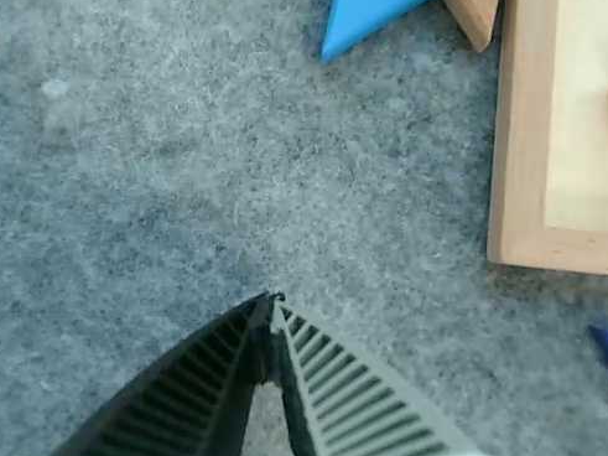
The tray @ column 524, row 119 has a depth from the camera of 13 centimeters.
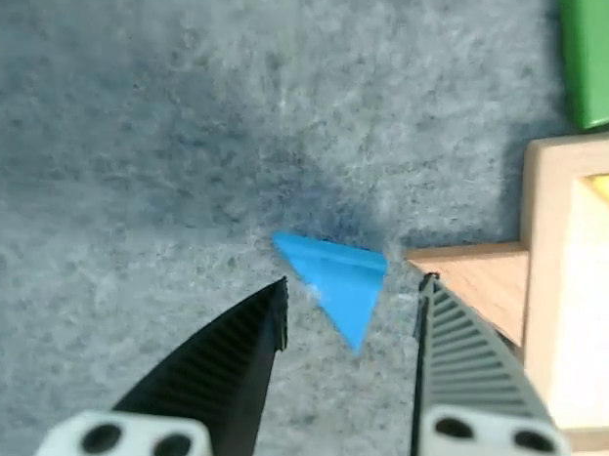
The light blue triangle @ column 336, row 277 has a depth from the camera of 13 centimeters.
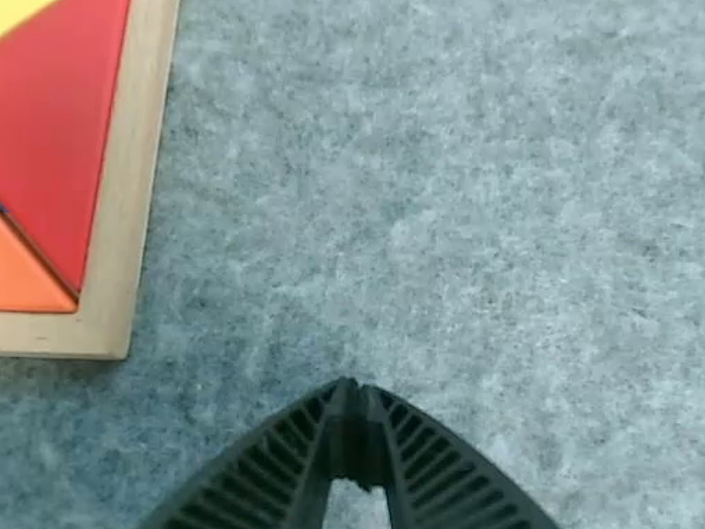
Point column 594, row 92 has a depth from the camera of 17 centimeters.
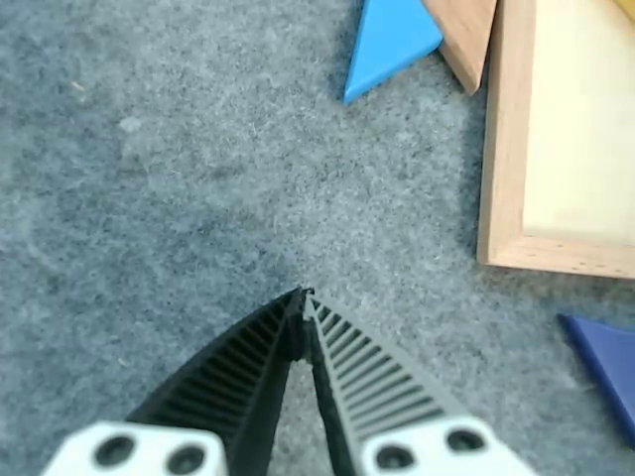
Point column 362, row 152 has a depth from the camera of 14 centimeters.
